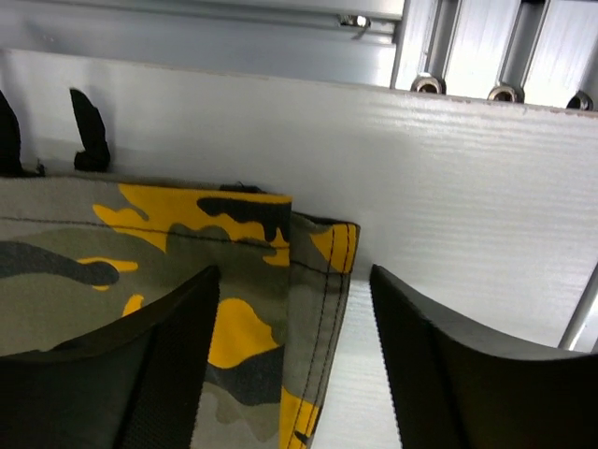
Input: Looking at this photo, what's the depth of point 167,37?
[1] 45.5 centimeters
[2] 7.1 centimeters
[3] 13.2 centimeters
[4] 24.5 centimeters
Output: [3] 13.2 centimeters
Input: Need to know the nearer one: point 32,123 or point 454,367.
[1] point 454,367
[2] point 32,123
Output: [1] point 454,367
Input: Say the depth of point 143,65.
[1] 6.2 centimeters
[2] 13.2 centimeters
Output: [2] 13.2 centimeters
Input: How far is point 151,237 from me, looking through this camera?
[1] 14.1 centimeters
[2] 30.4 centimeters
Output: [1] 14.1 centimeters
